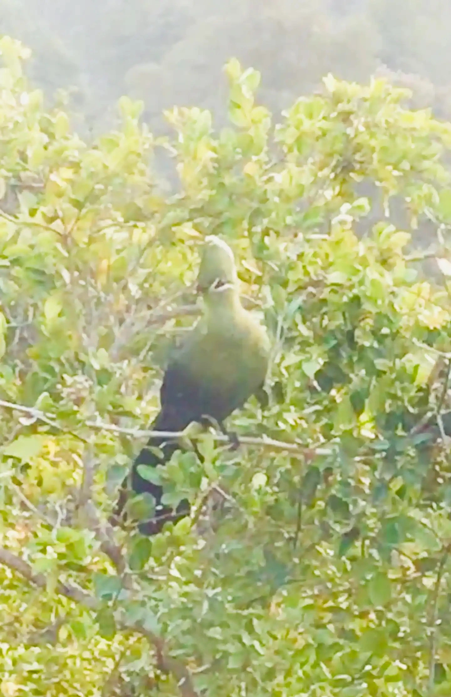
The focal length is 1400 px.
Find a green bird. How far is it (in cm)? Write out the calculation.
Position in the image: (205, 373)
Edge pixels: (148, 534), (232, 254)
Size in the image = √((232 - 148)² + (534 - 254)²) = 292 px
Actual size ≈ 40.0 cm
Distance = focal length · actual size / size in the image = 1400 · 40.0 / 292 = 191.8 cm
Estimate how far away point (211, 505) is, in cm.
195.5
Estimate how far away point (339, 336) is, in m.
1.85
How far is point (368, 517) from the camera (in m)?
1.83
